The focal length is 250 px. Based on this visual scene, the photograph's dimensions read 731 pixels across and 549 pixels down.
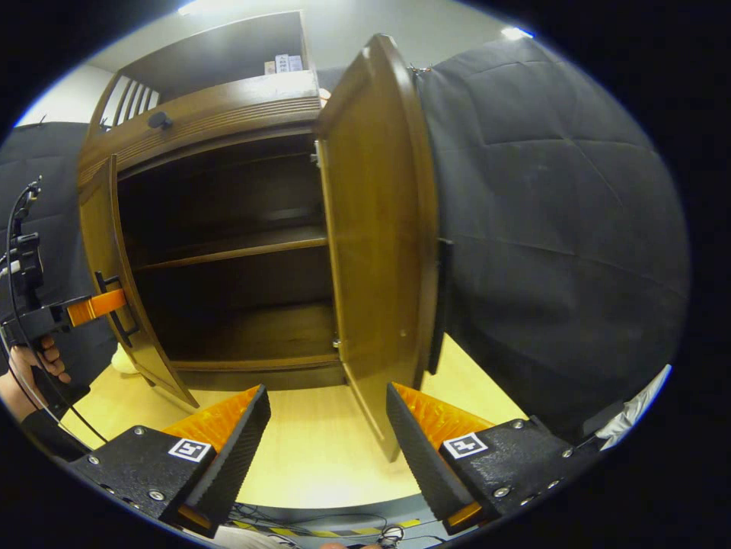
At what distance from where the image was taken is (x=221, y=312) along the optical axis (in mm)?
696

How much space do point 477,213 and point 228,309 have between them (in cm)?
89.0

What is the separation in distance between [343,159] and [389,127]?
12.1 cm

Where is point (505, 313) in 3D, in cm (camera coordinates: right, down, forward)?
(45.0, 13.4, 67.7)

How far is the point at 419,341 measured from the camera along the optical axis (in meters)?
0.152

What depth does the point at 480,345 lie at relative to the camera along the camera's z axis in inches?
30.95

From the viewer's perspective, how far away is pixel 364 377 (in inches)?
12.53

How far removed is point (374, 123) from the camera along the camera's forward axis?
143mm

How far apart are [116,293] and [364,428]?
0.534 metres

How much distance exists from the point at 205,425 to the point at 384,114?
0.221m

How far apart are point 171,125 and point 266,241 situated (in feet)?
1.048

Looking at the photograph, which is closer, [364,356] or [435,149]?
[364,356]

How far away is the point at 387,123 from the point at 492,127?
707 millimetres

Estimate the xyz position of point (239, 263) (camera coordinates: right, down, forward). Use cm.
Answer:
(-38.2, -4.1, 67.3)

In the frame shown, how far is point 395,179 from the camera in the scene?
0.142 meters

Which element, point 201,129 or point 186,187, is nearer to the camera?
point 201,129

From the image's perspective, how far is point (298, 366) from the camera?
465 mm

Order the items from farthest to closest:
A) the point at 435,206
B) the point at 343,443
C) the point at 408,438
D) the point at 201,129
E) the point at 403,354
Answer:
the point at 343,443, the point at 201,129, the point at 403,354, the point at 435,206, the point at 408,438

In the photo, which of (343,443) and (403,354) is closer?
(403,354)

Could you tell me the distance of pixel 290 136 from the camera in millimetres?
318

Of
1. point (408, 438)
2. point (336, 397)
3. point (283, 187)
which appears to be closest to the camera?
point (408, 438)

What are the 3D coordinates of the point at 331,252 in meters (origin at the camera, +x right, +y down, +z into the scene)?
(-0.053, -0.039, 0.384)

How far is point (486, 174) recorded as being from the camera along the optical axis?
2.104 feet
